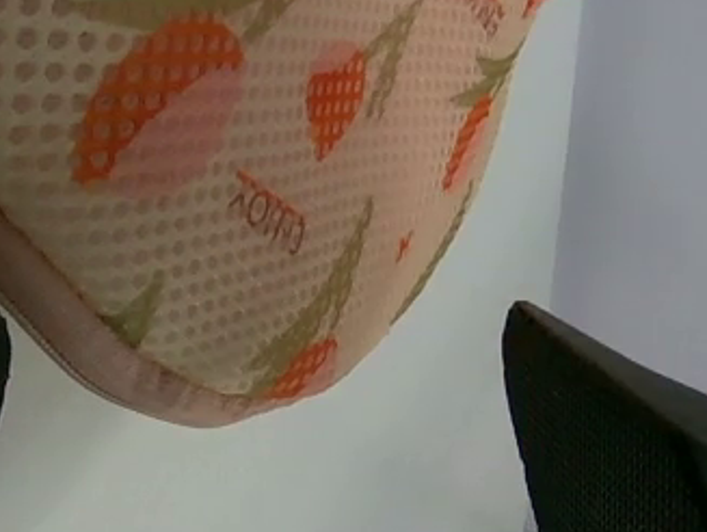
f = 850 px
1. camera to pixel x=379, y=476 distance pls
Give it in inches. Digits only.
15.1
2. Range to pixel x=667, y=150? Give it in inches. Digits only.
17.1
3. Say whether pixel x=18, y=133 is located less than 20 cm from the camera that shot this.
yes
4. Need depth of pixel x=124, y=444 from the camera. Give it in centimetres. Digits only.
19.8
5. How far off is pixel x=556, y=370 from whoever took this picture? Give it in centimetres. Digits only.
12.7
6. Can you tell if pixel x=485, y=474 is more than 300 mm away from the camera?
yes
